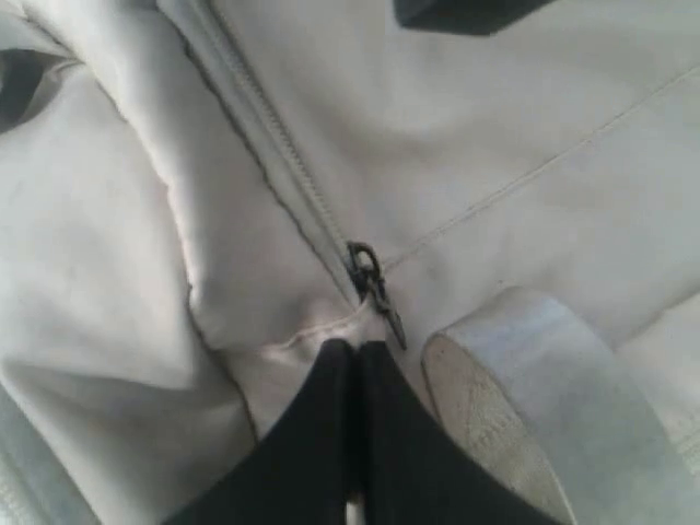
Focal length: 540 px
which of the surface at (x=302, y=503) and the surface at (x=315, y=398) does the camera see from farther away The surface at (x=315, y=398).
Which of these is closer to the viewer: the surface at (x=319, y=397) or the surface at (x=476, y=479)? The surface at (x=476, y=479).
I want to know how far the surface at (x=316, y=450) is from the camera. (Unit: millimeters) 76 millimetres.
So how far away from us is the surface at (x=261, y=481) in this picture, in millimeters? 67 millimetres.
